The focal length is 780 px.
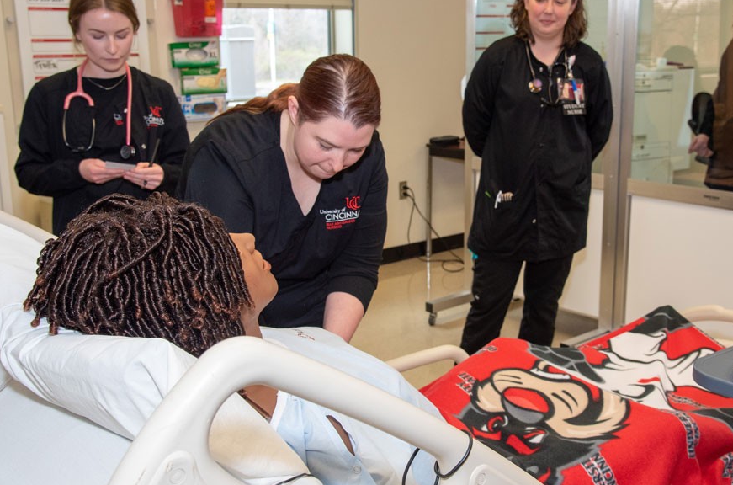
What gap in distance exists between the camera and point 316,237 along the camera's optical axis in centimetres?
170

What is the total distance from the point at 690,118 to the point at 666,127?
10 cm

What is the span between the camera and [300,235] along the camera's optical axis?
1.68 m

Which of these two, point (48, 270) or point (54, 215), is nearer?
point (48, 270)

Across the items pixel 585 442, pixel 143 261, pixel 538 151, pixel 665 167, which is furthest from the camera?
pixel 665 167

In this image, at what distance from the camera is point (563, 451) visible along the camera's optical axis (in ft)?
4.53

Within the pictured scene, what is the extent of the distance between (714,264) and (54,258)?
8.59 feet

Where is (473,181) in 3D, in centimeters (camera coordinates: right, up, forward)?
(51, 29, 367)

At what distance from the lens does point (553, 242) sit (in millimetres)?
2653

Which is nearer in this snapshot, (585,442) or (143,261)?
(143,261)

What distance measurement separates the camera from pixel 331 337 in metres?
1.44

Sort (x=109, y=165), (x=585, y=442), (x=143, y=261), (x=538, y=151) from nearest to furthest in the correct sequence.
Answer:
(x=143, y=261) < (x=585, y=442) < (x=109, y=165) < (x=538, y=151)

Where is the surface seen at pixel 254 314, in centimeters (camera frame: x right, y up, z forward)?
(-17, -11, 116)

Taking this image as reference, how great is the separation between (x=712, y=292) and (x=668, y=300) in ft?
0.64

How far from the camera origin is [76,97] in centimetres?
220

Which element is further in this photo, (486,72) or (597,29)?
(597,29)

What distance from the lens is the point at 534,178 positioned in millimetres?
2604

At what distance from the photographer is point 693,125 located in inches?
121

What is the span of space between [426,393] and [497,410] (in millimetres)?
188

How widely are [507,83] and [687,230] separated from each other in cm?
101

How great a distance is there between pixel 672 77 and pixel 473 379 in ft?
6.46

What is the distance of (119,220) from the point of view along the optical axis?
39.7 inches

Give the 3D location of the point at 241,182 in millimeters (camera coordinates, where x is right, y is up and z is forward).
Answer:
(-252, 122, 1575)
